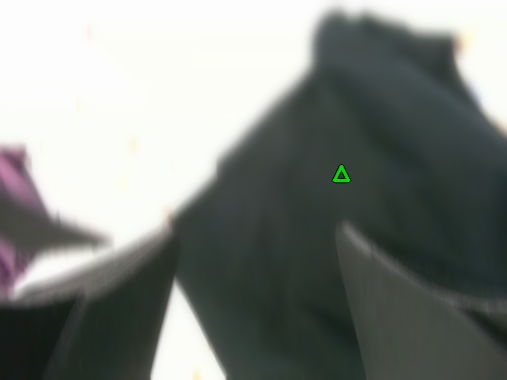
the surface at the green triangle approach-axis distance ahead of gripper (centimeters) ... 4.8
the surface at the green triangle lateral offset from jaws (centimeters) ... right: 5.0
